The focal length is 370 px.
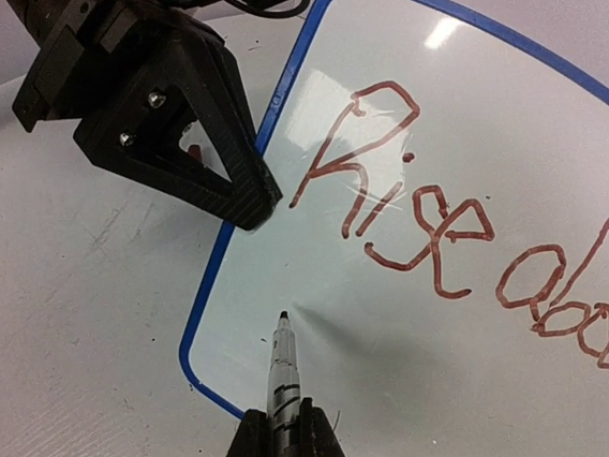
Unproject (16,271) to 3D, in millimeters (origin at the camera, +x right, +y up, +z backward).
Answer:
(-220, -32, -222)

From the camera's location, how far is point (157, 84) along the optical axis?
124 millimetres

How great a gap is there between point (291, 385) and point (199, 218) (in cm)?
21.3

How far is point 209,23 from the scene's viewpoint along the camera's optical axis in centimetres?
58.0

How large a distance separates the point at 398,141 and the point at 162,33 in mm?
96

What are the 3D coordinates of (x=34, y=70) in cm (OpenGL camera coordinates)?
(-10.0, 6.1, -10.4)

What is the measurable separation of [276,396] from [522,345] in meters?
0.099

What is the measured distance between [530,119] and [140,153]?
0.155 metres

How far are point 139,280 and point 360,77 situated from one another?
0.201m

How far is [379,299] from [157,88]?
118 mm

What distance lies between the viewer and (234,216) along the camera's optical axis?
147 mm

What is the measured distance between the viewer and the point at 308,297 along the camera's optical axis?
0.492 feet

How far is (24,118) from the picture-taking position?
0.366ft

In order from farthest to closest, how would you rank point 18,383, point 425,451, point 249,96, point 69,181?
1. point 249,96
2. point 69,181
3. point 18,383
4. point 425,451

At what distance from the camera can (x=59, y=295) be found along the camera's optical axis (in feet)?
0.723

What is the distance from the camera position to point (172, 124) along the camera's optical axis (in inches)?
6.14

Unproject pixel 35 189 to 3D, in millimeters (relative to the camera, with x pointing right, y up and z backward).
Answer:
(-246, 38, -277)

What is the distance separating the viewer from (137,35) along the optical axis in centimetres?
10.9

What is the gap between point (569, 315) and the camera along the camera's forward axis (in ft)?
0.384

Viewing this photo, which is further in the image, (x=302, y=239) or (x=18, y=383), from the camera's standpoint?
(x=18, y=383)

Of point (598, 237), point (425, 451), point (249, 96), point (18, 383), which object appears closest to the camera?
point (598, 237)

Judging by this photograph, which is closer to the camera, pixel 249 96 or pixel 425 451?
pixel 425 451

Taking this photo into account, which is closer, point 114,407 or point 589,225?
point 589,225
